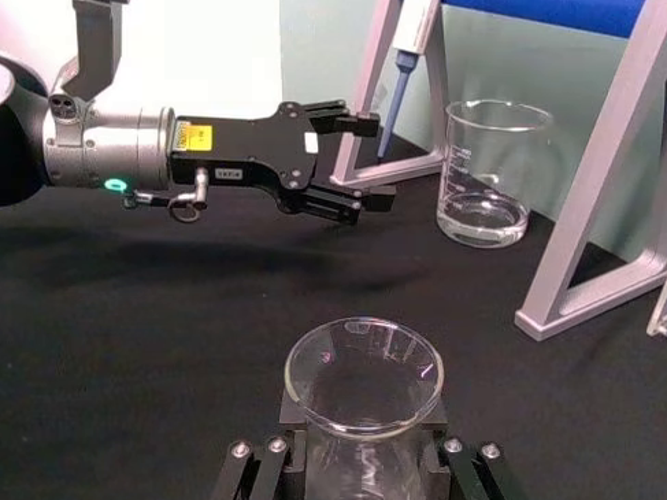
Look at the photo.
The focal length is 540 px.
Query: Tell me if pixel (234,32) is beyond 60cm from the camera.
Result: Yep
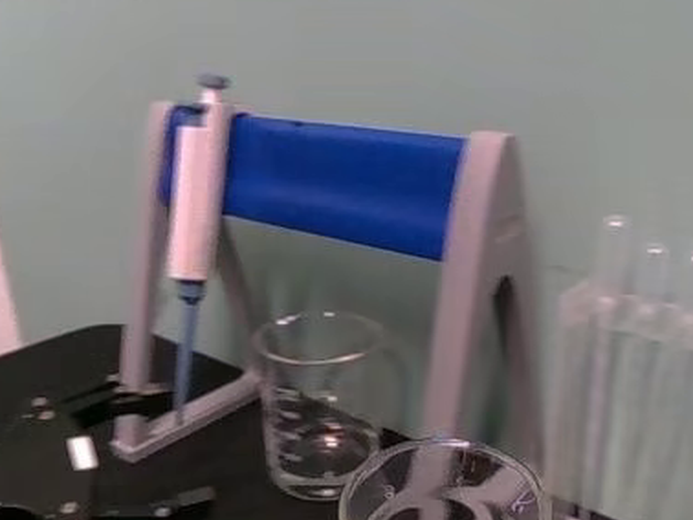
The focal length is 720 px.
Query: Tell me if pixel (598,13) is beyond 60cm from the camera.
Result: Nope
